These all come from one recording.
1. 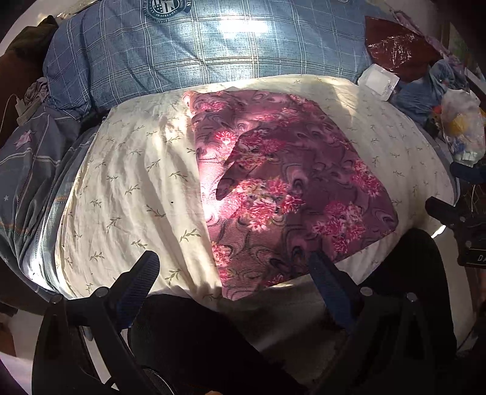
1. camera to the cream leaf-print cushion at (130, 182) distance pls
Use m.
0.22 m
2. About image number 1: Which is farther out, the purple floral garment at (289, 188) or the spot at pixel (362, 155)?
The spot at pixel (362, 155)
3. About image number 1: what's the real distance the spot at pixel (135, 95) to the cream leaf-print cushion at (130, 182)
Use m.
0.37 m
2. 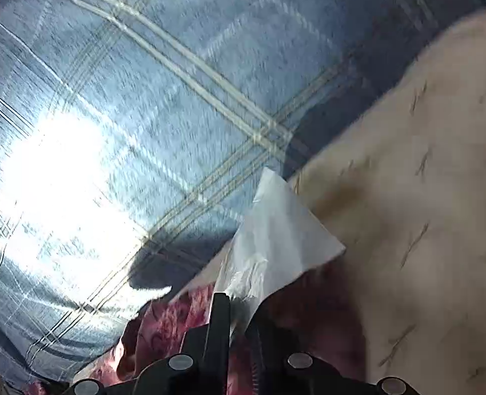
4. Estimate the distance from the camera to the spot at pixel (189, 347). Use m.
0.09 m
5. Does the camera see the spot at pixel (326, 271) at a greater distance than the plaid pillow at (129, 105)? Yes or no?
No
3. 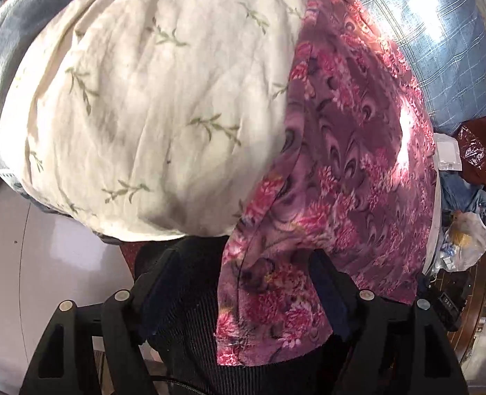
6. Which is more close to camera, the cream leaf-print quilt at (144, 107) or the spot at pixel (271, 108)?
The cream leaf-print quilt at (144, 107)
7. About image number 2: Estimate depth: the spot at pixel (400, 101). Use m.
0.20 m
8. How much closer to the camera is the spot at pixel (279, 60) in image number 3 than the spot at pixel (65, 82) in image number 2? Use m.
0.11 m
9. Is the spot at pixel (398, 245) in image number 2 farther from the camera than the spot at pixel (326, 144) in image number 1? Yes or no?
No
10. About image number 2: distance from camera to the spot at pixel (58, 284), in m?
0.32 m
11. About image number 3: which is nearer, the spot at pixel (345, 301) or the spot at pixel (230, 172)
The spot at pixel (345, 301)
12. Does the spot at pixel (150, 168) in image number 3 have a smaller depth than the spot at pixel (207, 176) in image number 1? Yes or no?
Yes
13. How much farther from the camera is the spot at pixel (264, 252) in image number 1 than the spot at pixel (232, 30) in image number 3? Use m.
0.07 m
